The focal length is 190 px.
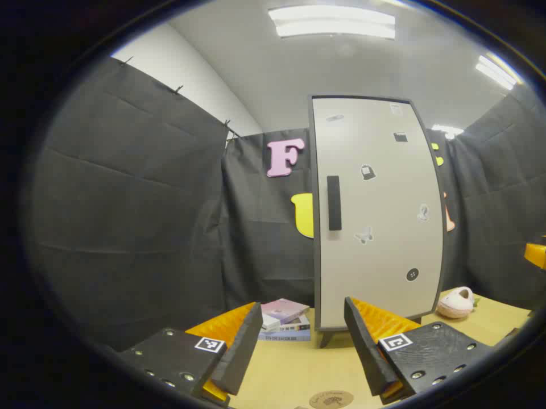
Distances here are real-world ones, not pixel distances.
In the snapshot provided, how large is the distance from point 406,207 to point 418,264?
0.20 metres

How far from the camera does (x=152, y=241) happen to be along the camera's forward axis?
0.78 m

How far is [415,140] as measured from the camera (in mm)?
431

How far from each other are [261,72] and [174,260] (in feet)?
9.56

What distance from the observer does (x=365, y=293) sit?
40.7 centimetres

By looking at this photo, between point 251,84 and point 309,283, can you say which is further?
point 251,84

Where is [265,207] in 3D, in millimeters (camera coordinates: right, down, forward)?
(-50, 20, 1251)

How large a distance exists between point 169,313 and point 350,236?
101.7cm

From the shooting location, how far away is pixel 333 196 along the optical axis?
0.47m

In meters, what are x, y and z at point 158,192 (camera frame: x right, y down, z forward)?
(-0.643, -0.073, 0.866)

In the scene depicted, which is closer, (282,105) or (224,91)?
(224,91)

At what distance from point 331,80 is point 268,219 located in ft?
8.50

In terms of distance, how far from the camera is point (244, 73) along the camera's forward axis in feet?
6.87

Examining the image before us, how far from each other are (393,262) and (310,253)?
0.68 m

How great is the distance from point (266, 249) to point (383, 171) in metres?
0.90

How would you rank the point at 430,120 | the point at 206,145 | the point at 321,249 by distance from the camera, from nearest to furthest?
the point at 321,249 → the point at 206,145 → the point at 430,120

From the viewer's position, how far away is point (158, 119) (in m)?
0.84

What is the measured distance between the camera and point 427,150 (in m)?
0.41

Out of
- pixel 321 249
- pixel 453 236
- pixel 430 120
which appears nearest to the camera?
pixel 321 249

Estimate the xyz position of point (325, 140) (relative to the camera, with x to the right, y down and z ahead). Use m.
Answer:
(0.158, -0.228, 0.515)

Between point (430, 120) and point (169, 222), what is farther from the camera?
point (430, 120)

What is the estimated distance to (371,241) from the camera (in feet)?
1.42

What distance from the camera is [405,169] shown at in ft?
1.42
